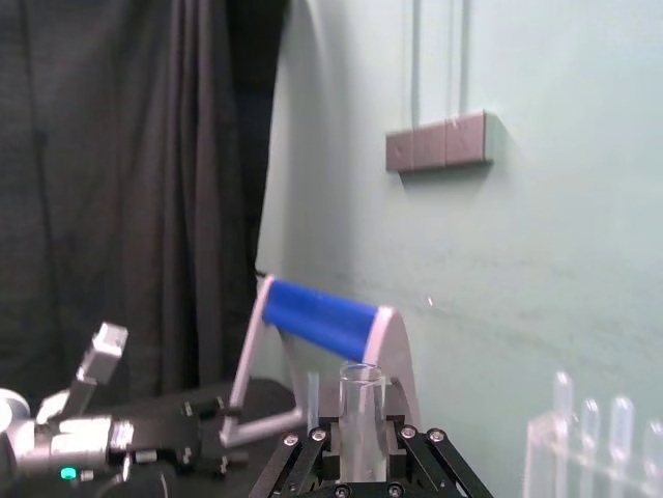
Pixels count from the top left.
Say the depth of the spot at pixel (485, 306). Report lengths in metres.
Roughly 0.794 m
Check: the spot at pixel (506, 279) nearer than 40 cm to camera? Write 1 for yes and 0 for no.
0
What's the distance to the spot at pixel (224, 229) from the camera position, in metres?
Roughly 1.029 m
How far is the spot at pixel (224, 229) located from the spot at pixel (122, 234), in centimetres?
Roughly 37.8 cm
